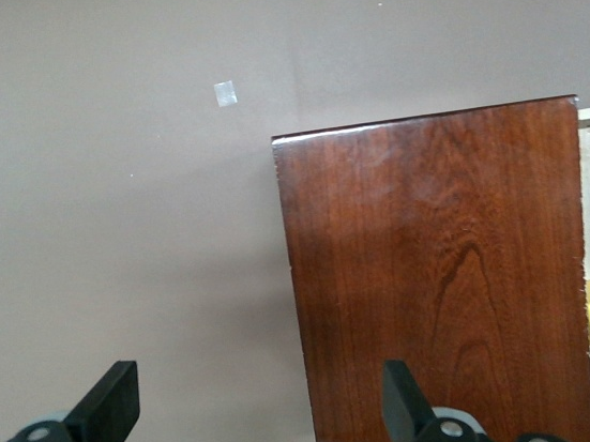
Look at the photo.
Operator: Which sits in front relative to the camera, pixel <140, 58> or pixel <345, 400>?
[A] pixel <345, 400> [B] pixel <140, 58>
Robot: A
Operator: Which sits in front relative to the camera, pixel <468, 147> or pixel <119, 259>?
[A] pixel <119, 259> [B] pixel <468, 147>
Robot: B
Operator: How far would I have to move to get from pixel <468, 147> to pixel <119, 259> in a straight line?
[A] 267 mm [B] 464 mm
Robot: B
